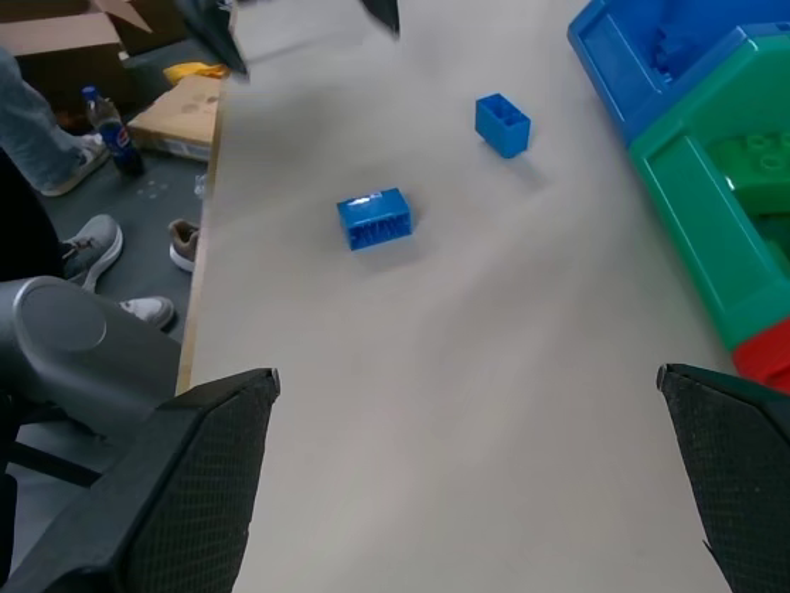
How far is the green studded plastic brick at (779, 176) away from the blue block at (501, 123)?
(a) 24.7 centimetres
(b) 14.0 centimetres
(b) 14.0 centimetres

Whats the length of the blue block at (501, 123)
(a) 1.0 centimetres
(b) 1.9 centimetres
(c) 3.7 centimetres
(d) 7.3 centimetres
(c) 3.7 centimetres

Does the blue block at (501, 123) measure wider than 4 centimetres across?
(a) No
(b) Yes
(a) No

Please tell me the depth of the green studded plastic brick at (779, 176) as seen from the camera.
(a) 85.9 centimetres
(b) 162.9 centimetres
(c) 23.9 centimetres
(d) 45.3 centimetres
(c) 23.9 centimetres

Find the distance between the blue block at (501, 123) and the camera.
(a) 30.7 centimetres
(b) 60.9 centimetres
(a) 30.7 centimetres

